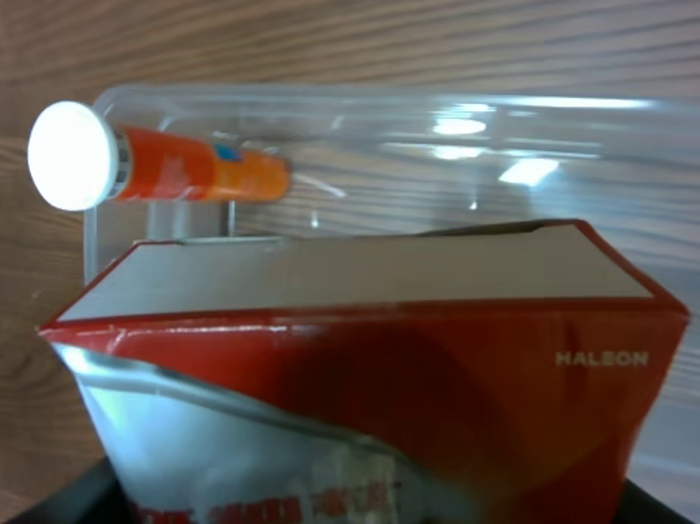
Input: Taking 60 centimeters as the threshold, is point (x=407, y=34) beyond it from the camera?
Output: No.
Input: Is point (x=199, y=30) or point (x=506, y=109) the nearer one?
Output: point (x=506, y=109)
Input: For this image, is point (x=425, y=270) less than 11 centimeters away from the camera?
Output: Yes.
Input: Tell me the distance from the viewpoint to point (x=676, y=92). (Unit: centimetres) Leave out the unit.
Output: 22.1
